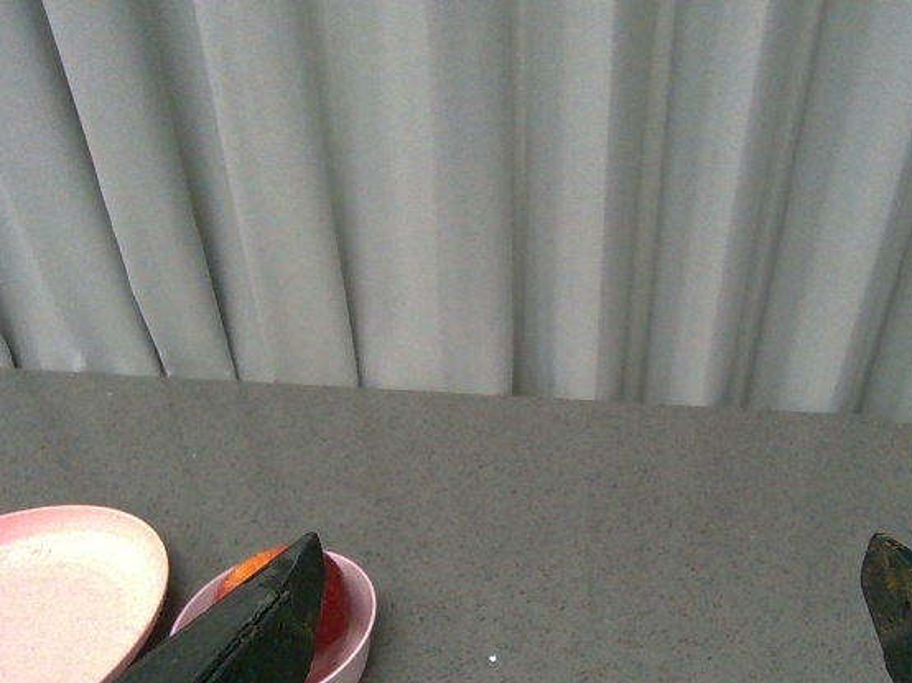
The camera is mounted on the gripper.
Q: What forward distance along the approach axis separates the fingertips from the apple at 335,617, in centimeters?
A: Approx. 21.6 cm.
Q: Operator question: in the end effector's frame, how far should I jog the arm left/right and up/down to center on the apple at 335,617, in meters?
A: You'd move 0.132 m to the left and 0.258 m down.
